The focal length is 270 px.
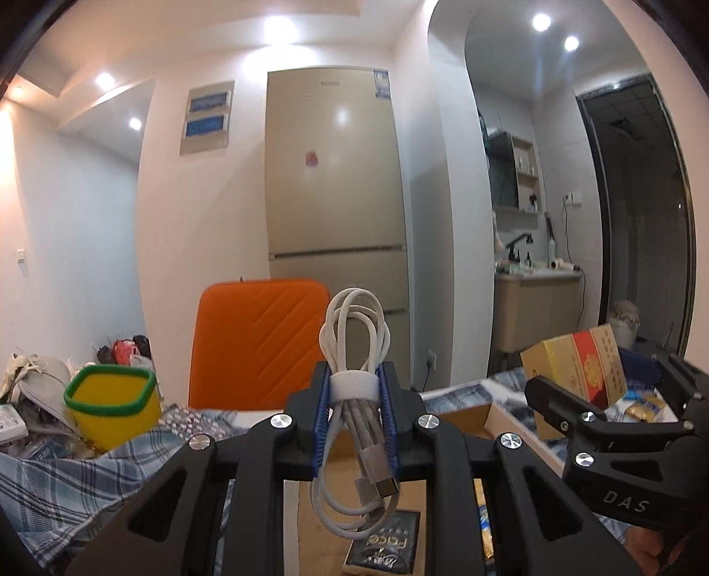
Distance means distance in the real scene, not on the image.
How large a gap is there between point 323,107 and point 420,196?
74.7 cm

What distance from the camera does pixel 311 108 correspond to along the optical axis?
86.6cm

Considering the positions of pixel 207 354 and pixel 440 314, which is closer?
pixel 207 354

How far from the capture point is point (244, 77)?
3.909 feet

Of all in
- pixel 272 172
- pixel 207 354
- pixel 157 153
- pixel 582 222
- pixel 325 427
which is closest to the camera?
pixel 325 427

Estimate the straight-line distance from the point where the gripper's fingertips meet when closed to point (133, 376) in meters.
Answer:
0.345

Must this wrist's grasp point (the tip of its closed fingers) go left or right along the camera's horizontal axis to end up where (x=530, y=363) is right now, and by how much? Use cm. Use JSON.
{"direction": "right", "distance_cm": 10.1}

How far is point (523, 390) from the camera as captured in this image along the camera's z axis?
1.180 feet

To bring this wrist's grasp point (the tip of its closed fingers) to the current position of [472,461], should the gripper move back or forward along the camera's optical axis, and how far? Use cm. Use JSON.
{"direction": "back", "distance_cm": 6.8}

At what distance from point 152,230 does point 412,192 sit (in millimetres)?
1591

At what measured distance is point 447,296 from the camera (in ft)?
4.101

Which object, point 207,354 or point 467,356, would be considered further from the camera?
point 467,356

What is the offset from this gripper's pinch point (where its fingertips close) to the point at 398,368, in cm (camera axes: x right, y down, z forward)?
(18.3, 25.7, 97.3)

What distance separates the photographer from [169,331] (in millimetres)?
1382

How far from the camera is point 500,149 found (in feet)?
4.960

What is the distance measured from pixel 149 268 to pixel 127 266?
176.9cm

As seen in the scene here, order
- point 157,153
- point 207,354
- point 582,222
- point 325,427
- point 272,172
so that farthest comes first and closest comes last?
point 582,222
point 157,153
point 272,172
point 207,354
point 325,427

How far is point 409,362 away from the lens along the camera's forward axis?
3.641 feet

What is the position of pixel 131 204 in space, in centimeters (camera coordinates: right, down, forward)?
(-271.6, -115.4, 234.0)

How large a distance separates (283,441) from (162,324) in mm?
1743

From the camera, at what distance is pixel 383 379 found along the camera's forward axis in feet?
0.349

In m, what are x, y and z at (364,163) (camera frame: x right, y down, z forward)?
(0.036, -0.515, 0.943)

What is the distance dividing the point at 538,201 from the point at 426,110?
1.188 m

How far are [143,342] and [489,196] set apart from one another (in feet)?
10.315

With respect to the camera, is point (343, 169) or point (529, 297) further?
point (529, 297)

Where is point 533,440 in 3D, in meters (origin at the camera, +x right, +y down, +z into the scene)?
(0.180, 0.142, 0.203)

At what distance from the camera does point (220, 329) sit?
0.569m
